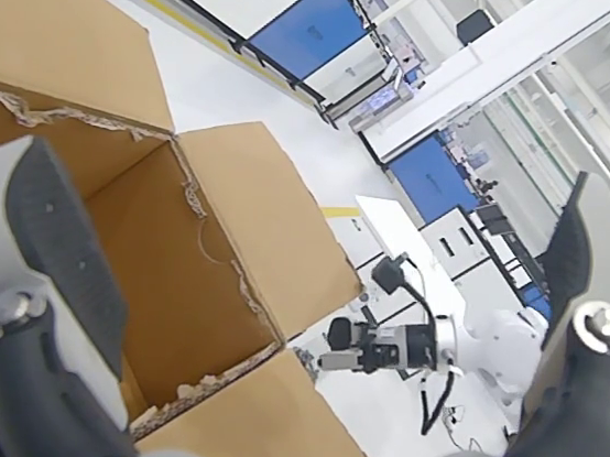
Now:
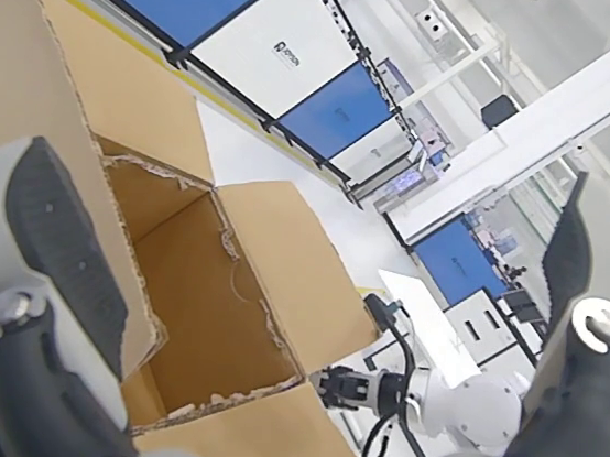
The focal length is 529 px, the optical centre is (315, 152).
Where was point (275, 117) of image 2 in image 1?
[246, 37]
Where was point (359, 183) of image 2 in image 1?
[334, 103]
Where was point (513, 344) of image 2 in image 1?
[486, 258]
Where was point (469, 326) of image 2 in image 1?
[444, 243]
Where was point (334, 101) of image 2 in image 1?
[306, 19]
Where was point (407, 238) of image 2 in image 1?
[383, 156]
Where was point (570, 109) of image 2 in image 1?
[546, 24]
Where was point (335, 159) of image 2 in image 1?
[309, 79]
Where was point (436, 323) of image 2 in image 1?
[412, 242]
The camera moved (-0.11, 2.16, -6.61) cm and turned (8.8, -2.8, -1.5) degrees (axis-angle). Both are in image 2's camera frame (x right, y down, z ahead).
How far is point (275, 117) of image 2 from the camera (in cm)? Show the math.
Same point in image 1: (246, 37)
Lens distortion: small
Corrected for the turn = (246, 37) rotated by (-8.8, 2.8, 1.5) degrees = (275, 119)
Disparity in y = 119 - 117 = 2 px, too small to triangulate
Depth ≈ 431.8 cm
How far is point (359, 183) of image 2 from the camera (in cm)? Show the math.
Same point in image 1: (334, 103)
Lens distortion: small
Corrected for the turn = (334, 103) rotated by (-8.8, 2.8, 1.5) degrees = (360, 185)
Disparity in y = 185 - 183 = 2 px, too small to triangulate
Depth ≈ 593.5 cm
